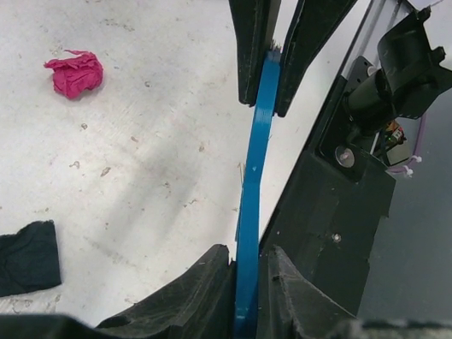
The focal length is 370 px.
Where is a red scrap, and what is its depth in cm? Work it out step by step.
Pixel: (78, 70)
Edge pixels: (53, 82), (97, 60)
Size in pixels = √((97 − 53)² + (82 − 60)²) = 49 px
Physical size ≈ 4.2 cm
Depth = focal length × physical size ÷ size in pixels = 370 × 4.2 ÷ 49 = 31.7 cm
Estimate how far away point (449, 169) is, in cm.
57.5
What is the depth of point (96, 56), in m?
0.33
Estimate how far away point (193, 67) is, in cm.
39.8
